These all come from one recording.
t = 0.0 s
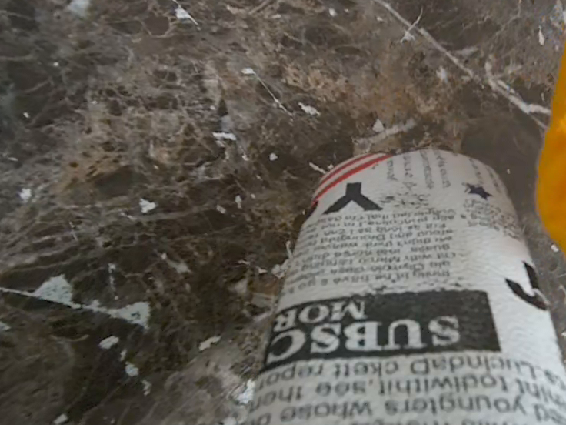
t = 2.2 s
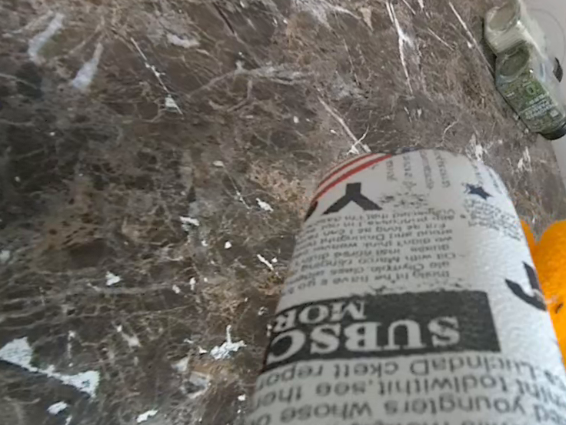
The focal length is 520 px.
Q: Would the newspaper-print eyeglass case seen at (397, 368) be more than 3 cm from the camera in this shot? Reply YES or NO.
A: YES
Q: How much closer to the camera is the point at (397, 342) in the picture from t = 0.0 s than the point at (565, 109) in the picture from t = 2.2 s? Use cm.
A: 41.5 cm
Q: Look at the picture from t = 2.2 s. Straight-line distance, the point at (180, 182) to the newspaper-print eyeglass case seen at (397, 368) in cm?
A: 17.2 cm
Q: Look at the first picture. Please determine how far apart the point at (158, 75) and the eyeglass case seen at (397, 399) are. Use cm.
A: 16.4 cm
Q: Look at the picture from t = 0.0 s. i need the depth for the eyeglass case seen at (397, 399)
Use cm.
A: 8.0 cm
